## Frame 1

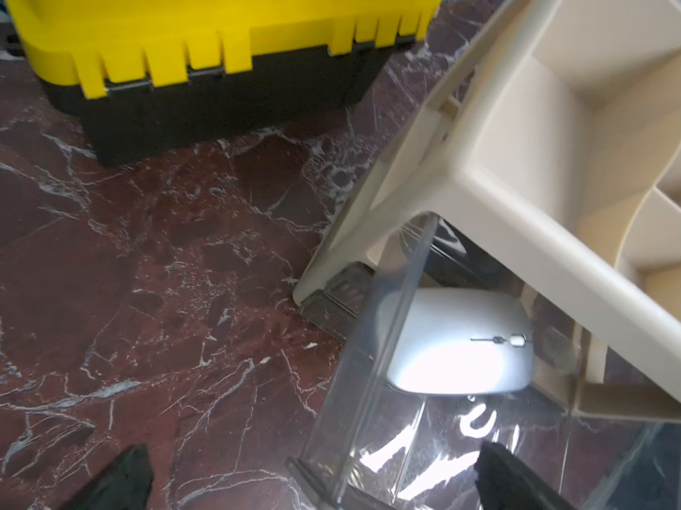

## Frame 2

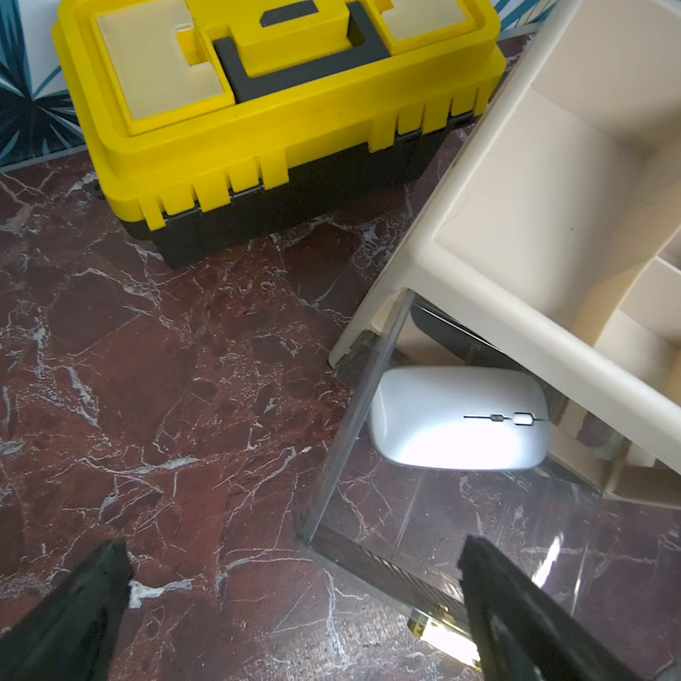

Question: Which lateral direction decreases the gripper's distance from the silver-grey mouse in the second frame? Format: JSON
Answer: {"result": "right"}

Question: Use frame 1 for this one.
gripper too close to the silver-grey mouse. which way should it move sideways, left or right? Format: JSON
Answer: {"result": "left"}

